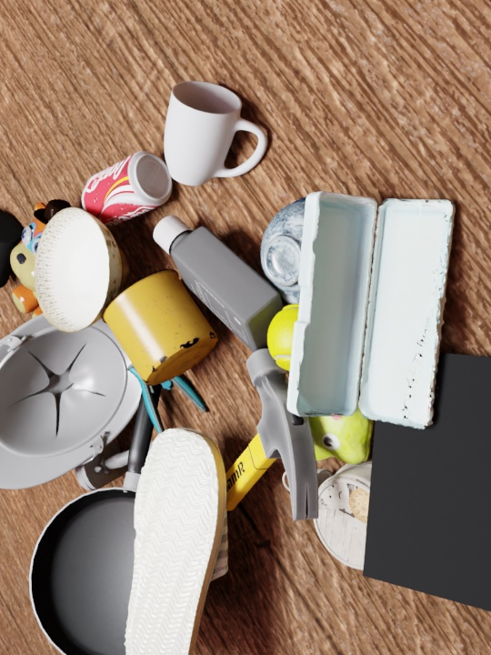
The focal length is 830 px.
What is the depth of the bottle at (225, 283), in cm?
86.6
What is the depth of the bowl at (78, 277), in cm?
98.1
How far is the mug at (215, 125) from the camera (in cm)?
85.2
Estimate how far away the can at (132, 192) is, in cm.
95.7
